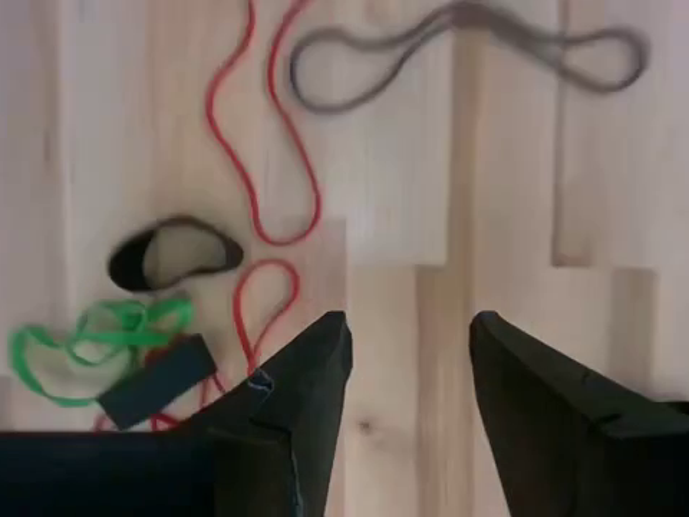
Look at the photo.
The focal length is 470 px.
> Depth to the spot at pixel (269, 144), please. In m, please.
The distance between the lens and the spot at pixel (269, 144) is 0.206 m.
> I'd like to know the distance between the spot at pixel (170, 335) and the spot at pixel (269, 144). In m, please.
The estimated distance from the spot at pixel (269, 144) to the spot at pixel (170, 335) is 0.096 m.
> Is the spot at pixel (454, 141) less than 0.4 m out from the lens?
Yes.
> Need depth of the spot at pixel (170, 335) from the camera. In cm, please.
The depth of the spot at pixel (170, 335) is 21.4 cm.
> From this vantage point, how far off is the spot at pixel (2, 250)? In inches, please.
The spot at pixel (2, 250) sits 9.1 in from the camera.
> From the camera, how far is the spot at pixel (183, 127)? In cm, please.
The distance from the camera to the spot at pixel (183, 127) is 21.1 cm.
